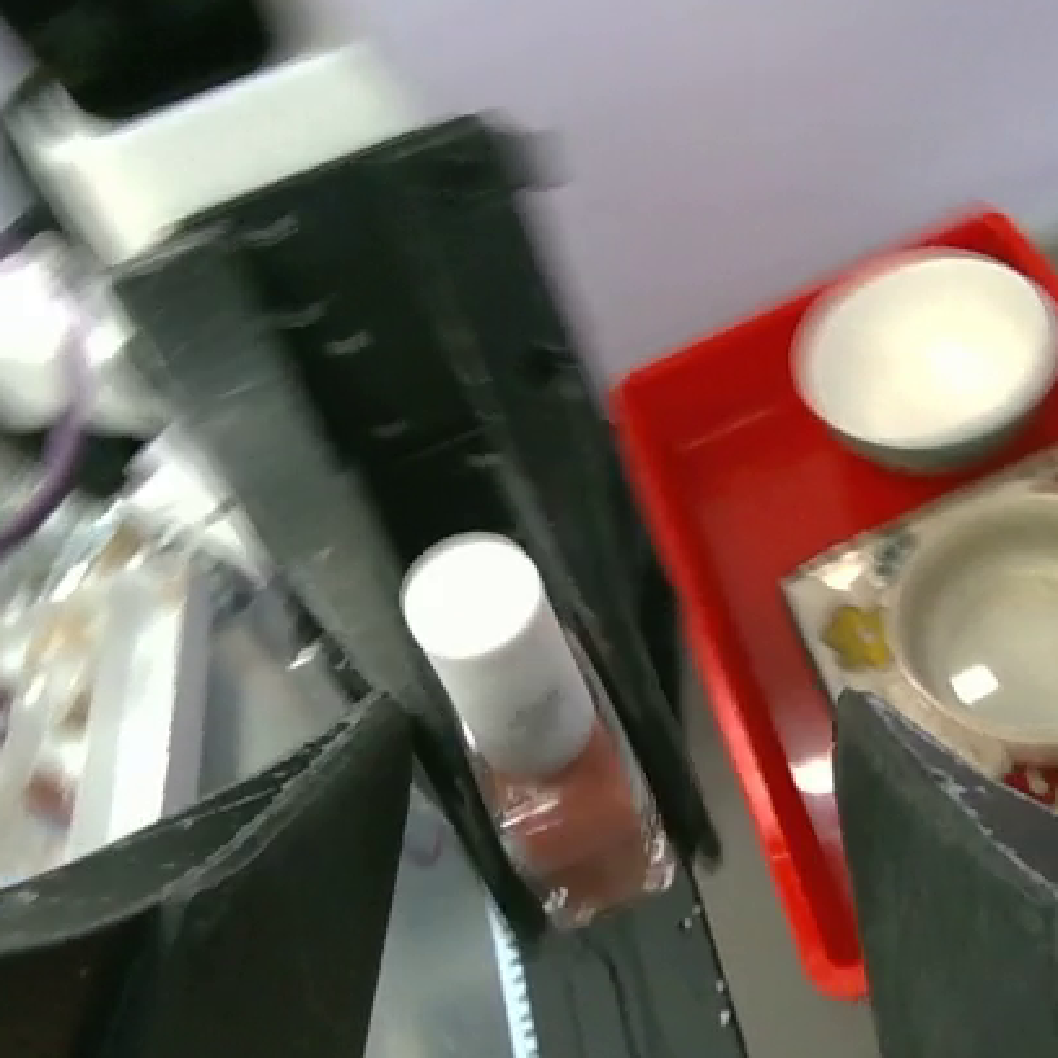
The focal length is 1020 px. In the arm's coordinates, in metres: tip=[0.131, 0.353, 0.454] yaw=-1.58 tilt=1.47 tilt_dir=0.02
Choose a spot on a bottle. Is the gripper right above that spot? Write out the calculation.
Bottle: at (561, 784)
Spot straight below the gripper: (625, 711)
Offset right in the picture ≈ -0.006 m
Offset up in the picture ≈ -0.013 m
Picture right, in the arm's axes = (cos(yaw), sin(yaw)) = (cos(-1.58), sin(-1.58)) = (-0.009, -1.000)
Picture up, in the arm's axes = (-sin(yaw), cos(yaw)) = (1.000, -0.009)
Move = offset right × picture right + offset up × picture up = -0.006 × (-0.009, -1.000) + (-0.013) × (1.000, -0.009) = (-0.013, 0.006) m
New position = tip + move = (0.131, 0.353) + (-0.013, 0.006) = (0.118, 0.359) m
Distance to move = √((-0.013)² + 0.006²) = 0.014 m
Lined up (within 0.02 m)? 0.014 < 0.02, so yes
